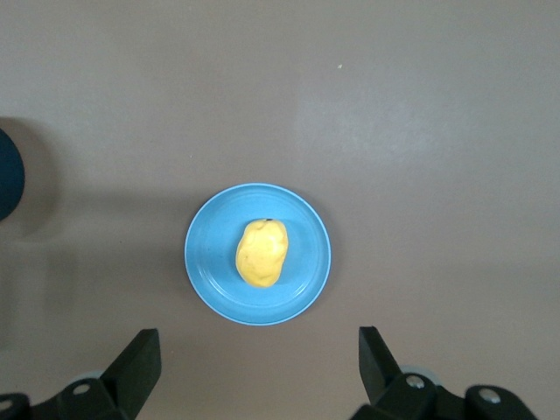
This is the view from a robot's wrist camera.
[request] Is the width of the potato smaller than 4cm? Return a boolean.
[reply] False
[request] How far should the plate at (x=210, y=262) move left/right, up/down and forward/back, in the camera's frame, to reach where the potato at (x=263, y=252) is?
[reply] 7.8cm right, then 2.1cm up, then 5.0cm back.
